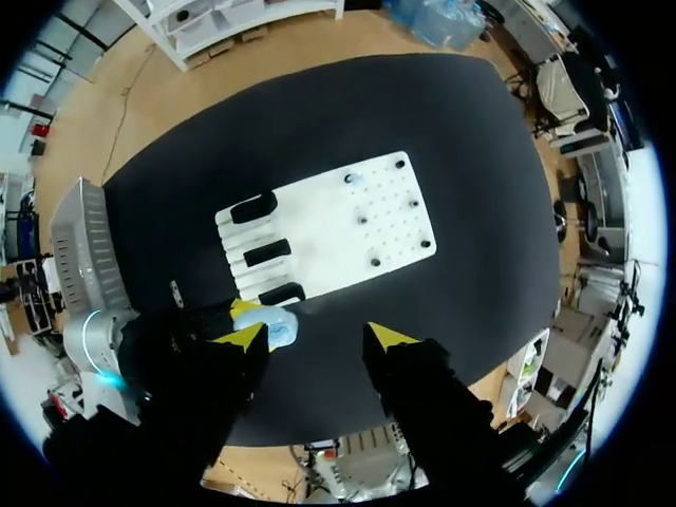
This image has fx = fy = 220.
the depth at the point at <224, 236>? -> 11.7 in
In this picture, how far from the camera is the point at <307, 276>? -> 12.0 in
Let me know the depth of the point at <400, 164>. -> 11.1 in
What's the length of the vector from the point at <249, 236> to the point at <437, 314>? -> 12.3 in
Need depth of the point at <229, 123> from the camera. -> 11.5 in
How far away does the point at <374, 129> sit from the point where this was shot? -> 11.7 in
